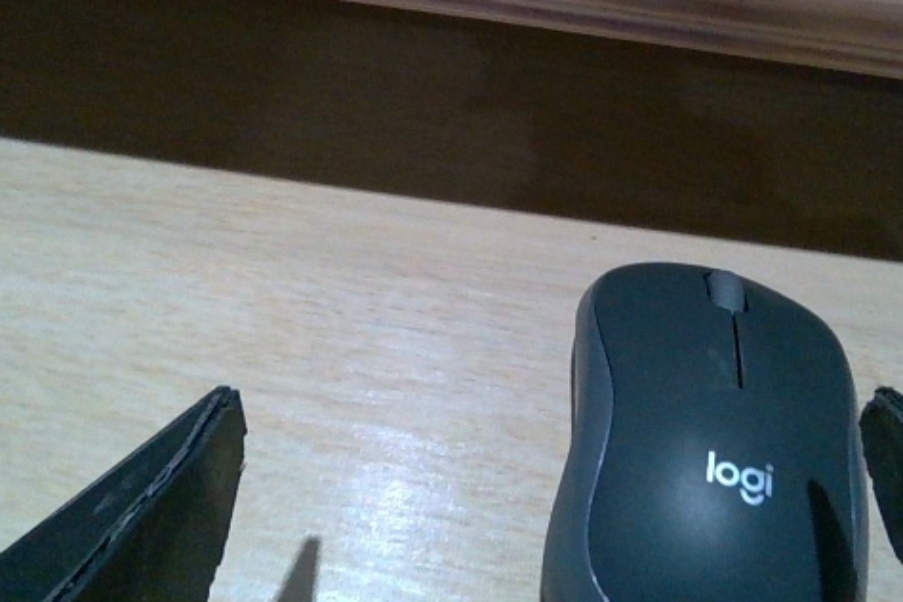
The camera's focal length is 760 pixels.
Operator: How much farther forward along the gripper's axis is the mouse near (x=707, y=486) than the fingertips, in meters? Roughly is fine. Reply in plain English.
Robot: To be level with the mouse near (x=707, y=486), the gripper must still advance 0.01 meters.
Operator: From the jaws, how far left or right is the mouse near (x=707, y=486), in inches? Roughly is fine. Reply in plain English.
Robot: The side offset from the fingertips to the mouse near (x=707, y=486) works out to 1 inch to the right.
